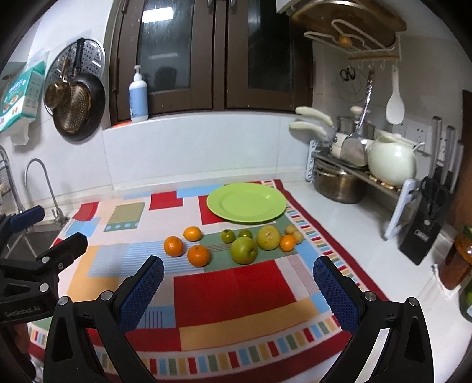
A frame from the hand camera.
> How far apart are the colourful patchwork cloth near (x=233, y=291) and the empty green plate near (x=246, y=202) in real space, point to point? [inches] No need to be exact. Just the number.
12
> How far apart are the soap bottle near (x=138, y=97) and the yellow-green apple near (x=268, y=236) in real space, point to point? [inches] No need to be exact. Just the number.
21
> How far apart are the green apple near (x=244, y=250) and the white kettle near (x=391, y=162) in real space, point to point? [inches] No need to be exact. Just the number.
16
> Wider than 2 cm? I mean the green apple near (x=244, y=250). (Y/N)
Y
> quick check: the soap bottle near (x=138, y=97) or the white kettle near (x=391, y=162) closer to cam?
white kettle
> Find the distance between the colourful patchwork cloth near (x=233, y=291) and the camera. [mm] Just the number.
268
